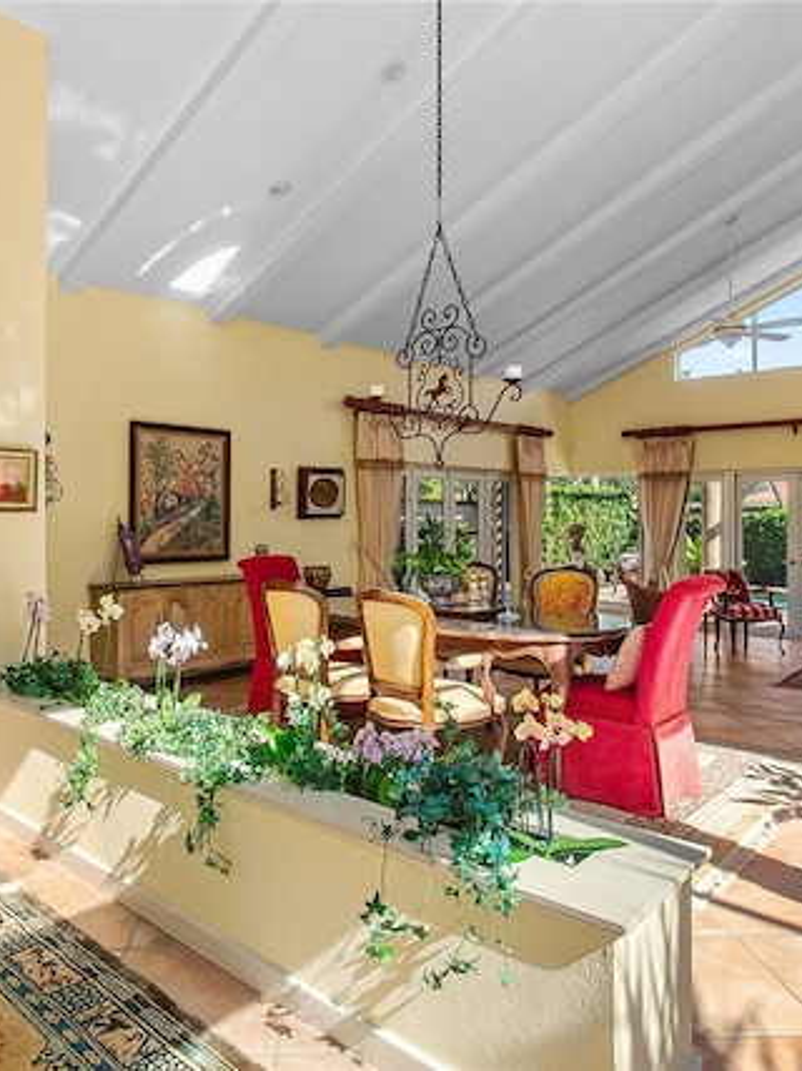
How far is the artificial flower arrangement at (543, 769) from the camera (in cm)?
185.7
